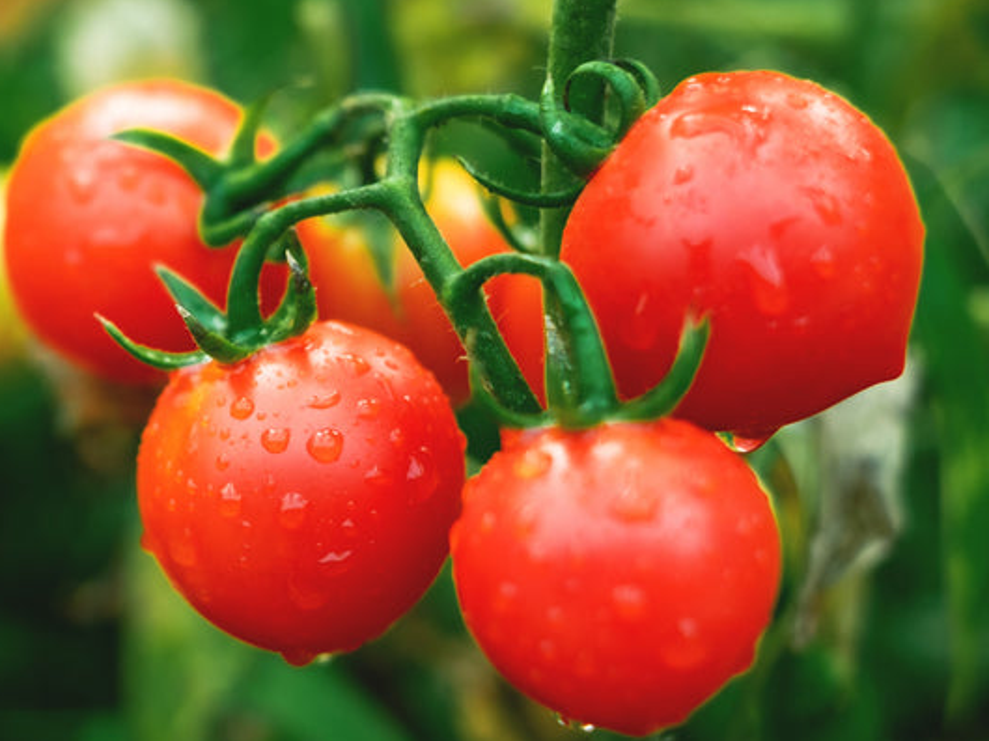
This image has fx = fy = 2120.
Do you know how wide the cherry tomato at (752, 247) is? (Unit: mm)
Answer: About 28mm, judging by the image.
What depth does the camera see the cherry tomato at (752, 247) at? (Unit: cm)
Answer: Approximately 17.0cm.
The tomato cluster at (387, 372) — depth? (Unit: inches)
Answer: 7.2in or so.
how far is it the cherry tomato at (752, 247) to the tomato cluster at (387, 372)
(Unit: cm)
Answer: It's about 3.4cm.
